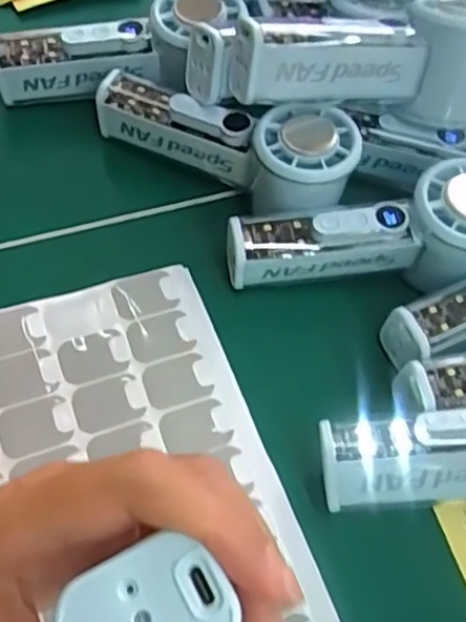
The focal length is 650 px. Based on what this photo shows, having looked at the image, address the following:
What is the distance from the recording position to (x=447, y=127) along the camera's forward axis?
0.378 metres

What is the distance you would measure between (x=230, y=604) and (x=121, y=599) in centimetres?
2.5

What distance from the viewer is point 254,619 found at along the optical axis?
168mm

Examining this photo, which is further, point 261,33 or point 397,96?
point 397,96

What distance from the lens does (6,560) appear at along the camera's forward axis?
164 mm

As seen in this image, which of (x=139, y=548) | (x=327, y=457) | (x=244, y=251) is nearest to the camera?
(x=139, y=548)

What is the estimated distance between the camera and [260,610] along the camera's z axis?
16.9 cm

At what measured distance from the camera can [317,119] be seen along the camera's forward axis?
14.36 inches

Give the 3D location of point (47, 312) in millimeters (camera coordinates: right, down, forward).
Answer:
(-99, 1, 344)

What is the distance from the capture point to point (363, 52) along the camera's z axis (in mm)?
342

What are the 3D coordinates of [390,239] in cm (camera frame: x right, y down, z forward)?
(8.3, -3.8, 34.7)

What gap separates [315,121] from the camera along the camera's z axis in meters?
0.366

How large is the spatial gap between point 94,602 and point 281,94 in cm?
27.3

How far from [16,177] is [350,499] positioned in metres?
0.277

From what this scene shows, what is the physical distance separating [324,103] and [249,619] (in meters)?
0.274

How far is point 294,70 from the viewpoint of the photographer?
337 millimetres

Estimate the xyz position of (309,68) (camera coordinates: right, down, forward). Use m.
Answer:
(0.039, -0.125, 0.339)

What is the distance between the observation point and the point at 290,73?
33.6cm

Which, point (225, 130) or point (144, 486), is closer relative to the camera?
point (144, 486)

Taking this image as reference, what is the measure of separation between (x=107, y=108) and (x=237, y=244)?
11.9 cm

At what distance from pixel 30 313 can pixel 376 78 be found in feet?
0.735

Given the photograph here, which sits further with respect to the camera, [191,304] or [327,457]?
[191,304]

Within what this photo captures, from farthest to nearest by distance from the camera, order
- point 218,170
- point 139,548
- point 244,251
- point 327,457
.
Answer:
point 218,170 → point 244,251 → point 327,457 → point 139,548
